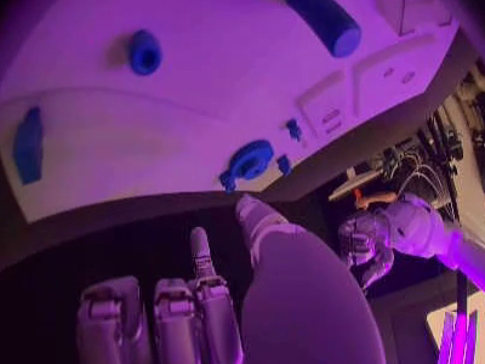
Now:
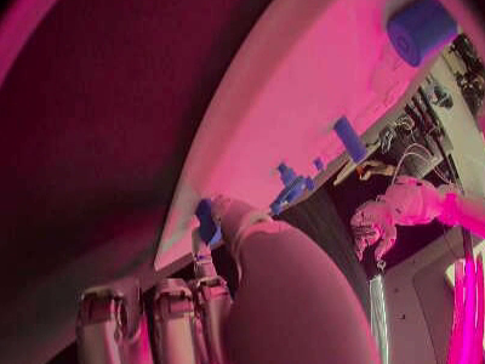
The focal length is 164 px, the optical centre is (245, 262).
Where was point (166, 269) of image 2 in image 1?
[64, 225]
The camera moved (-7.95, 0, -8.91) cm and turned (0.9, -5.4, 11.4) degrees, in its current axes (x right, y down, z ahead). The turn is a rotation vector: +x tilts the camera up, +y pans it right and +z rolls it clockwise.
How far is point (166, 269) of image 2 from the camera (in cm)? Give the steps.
In image 1: (64, 225)
Lens distortion: too large to triangulate
Estimated depth ≈ 22.0 cm
